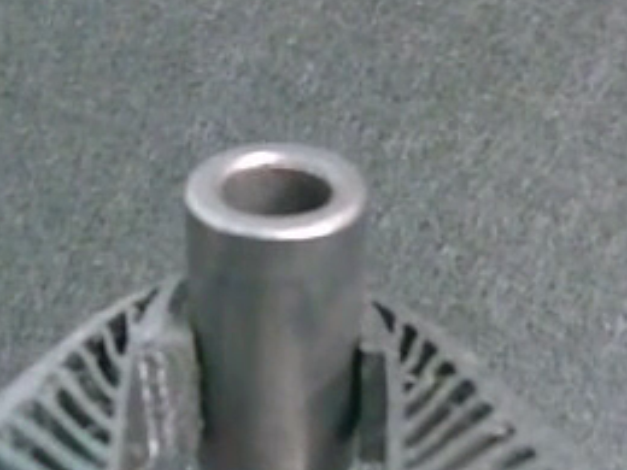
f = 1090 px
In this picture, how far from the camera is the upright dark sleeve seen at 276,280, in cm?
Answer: about 11.3cm
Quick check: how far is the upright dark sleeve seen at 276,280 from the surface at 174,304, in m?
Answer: about 0.019m
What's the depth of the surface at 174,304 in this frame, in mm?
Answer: about 128mm
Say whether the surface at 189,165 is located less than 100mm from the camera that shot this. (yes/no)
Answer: no
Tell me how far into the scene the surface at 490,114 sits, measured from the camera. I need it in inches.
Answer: about 8.0in
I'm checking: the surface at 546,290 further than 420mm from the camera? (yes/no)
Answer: no
